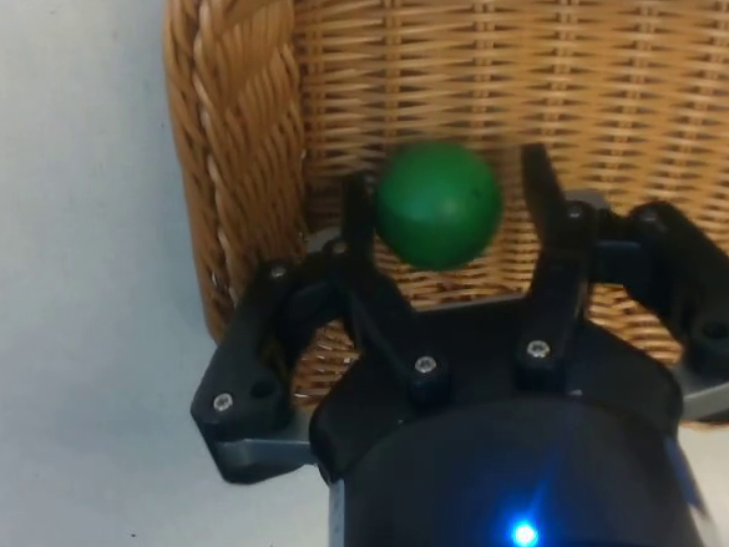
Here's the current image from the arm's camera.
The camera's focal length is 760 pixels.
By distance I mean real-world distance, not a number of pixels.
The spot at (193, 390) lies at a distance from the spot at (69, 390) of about 61 millimeters.
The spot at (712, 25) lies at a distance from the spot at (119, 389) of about 298 millimeters.
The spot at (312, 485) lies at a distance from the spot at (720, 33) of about 306 millimeters.
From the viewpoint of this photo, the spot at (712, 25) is 250 millimeters away.
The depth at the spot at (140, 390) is 375 millimeters.
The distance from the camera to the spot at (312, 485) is 432 millimeters.
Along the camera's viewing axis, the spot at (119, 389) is 374 millimeters out.
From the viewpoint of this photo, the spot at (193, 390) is 376 millimeters away.
